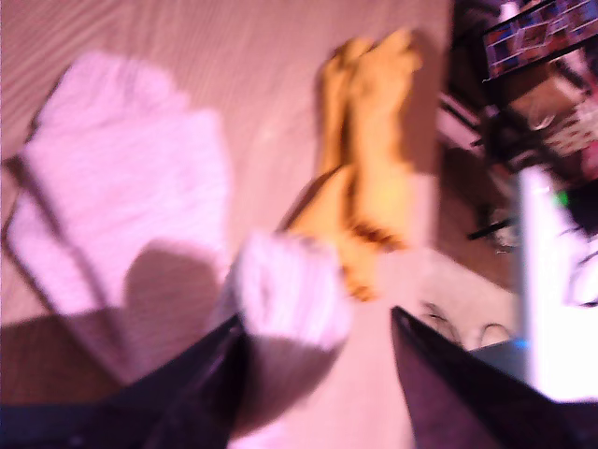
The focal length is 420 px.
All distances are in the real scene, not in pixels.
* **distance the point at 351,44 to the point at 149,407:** 0.349 meters
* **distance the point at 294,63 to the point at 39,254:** 0.242 meters
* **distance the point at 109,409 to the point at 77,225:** 0.151 meters
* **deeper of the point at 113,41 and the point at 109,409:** the point at 113,41
